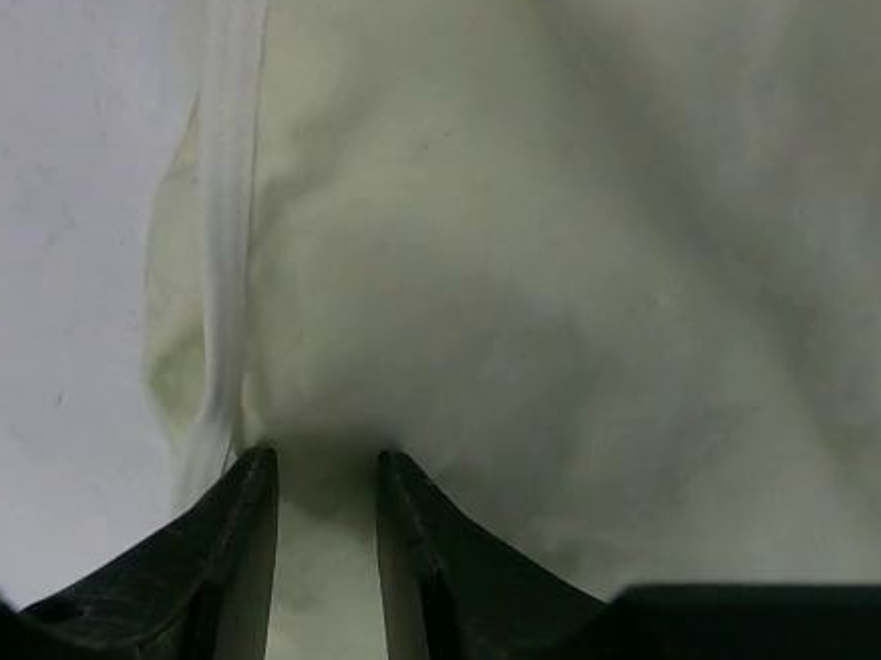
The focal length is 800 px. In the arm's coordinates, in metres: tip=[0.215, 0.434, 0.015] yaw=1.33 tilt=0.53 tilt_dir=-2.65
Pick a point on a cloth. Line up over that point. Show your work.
Cloth: at (616, 216)
Spot straight below the gripper: (322, 441)
Offset right in the image ~ 0.047 m
Offset up in the image ~ 0.050 m
Image right, in the arm's axes = (cos(yaw), sin(yaw)) = (cos(1.33), sin(1.33)) = (0.238, 0.971)
Image up, in the arm's axes = (-sin(yaw), cos(yaw)) = (-0.971, 0.238)
Move = offset right * image right + offset up * image up = 0.047 * (0.238, 0.971) + 0.050 * (-0.971, 0.238) = (-0.037, 0.058) m
Target = tip + move = (0.215, 0.434) + (-0.037, 0.058) = (0.178, 0.492) m
Distance to move = sqrt((-0.037)**2 + 0.058**2) = 0.069 m
Lined up before the move (within 0.02 m)? 0.069 >= 0.02, so no
